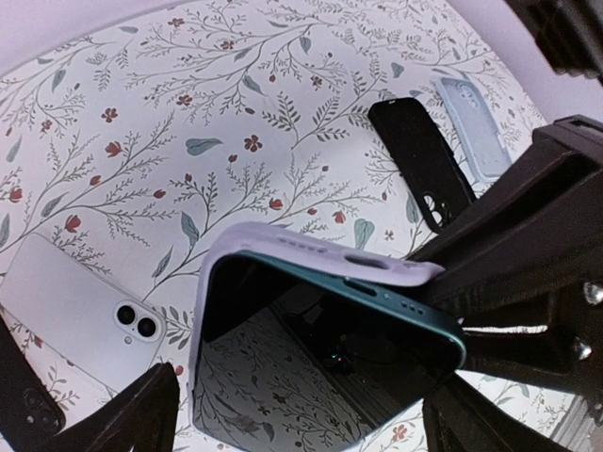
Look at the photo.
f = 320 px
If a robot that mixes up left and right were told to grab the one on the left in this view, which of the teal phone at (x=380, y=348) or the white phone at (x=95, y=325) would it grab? the teal phone
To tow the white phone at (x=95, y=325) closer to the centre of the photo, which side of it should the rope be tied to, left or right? right
